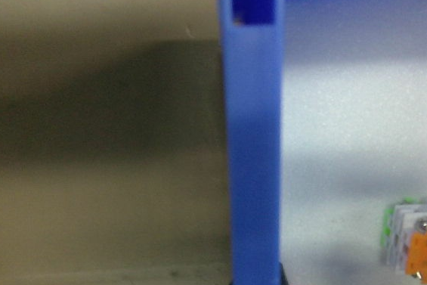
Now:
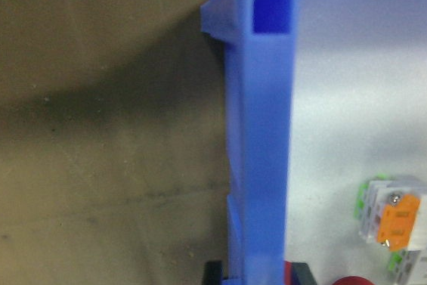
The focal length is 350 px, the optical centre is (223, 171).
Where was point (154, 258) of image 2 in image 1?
out of view
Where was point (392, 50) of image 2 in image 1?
out of view
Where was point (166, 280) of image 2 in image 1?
out of view
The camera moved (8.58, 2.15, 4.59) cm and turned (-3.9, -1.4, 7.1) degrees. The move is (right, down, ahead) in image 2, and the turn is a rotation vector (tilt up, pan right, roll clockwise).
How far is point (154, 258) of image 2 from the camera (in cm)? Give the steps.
Same point in image 1: out of view, so can't triangulate
Depth ≈ 24.6 cm
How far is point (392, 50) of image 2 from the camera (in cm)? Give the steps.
Same point in image 1: out of view, so can't triangulate
Depth ≈ 20.5 cm
